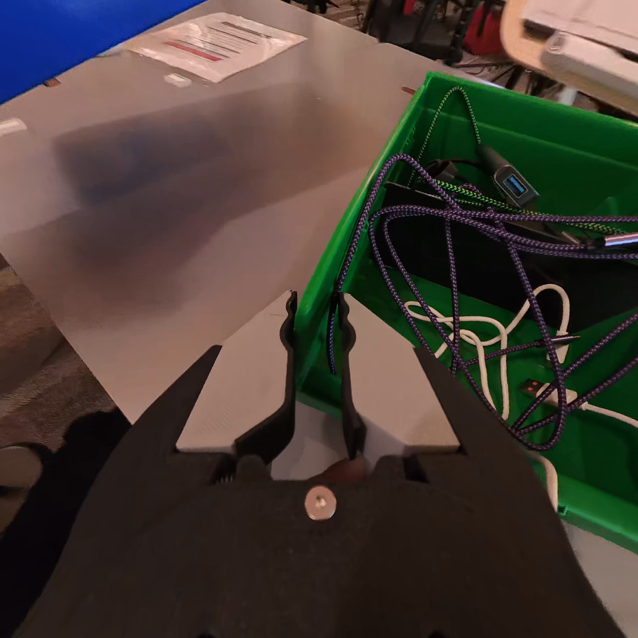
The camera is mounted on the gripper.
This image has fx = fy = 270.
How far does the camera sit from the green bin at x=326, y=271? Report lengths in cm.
~12 centimetres.

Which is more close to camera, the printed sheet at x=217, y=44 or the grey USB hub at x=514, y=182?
The grey USB hub.

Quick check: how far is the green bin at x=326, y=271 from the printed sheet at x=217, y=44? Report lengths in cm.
~63 centimetres.

